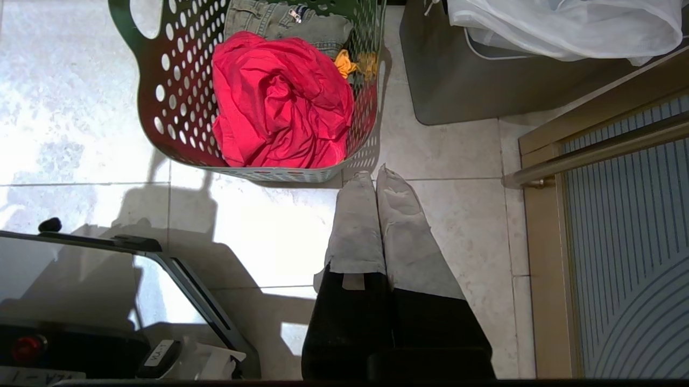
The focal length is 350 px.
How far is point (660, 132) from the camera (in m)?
0.351
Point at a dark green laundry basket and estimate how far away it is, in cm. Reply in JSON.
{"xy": [178, 102], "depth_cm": 44.8}
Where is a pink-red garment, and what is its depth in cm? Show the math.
Pixel: (283, 92)
Edge pixels: (217, 98), (353, 101)
Size in the image = sqrt((353 - 217)^2 + (101 - 98)^2) = 136 px
Physical size ≈ 22.2 cm
Distance from the camera = focal length * physical size / size in the image = 350 * 22.2 / 136 = 57.1 cm
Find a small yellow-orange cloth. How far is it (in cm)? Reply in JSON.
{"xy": [345, 66], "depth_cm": 60.1}
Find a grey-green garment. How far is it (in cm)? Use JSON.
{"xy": [261, 18], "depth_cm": 59.4}
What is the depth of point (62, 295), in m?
0.383
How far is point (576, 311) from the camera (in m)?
0.579
